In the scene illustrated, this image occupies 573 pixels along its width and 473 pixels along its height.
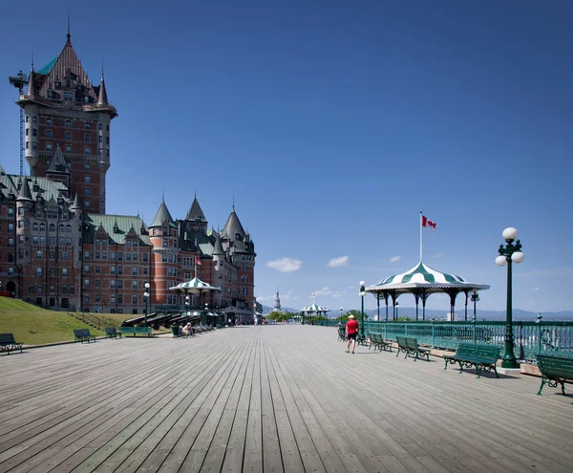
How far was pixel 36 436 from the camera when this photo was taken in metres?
6.86

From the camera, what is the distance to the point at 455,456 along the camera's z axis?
239 inches

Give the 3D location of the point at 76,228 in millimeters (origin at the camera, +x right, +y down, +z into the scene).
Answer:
(-33957, -1238, 78188)

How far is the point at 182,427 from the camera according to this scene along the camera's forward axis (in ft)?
24.2

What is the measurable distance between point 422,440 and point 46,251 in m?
78.7

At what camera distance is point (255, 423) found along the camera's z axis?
7.69 metres

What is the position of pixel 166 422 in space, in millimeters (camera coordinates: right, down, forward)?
(-1904, 2958, 7668)

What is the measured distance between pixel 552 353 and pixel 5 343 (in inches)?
771

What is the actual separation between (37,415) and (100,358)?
10327mm

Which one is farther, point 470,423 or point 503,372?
point 503,372

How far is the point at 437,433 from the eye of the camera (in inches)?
283

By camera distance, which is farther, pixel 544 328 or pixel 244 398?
pixel 544 328

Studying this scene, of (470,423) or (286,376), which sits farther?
(286,376)

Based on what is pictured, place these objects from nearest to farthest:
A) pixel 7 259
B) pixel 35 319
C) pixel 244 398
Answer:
pixel 244 398, pixel 35 319, pixel 7 259

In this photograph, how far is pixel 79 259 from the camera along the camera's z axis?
78.5m

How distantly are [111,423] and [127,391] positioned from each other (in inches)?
126

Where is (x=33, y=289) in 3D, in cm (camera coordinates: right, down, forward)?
(-3863, 803, 7381)

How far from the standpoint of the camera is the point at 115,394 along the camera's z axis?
10.3 metres

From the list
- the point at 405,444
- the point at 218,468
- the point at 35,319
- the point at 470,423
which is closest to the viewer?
the point at 218,468

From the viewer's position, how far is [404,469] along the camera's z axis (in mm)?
5543

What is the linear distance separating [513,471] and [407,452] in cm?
125

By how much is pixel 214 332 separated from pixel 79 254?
39378mm

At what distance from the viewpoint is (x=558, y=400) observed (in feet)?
31.8
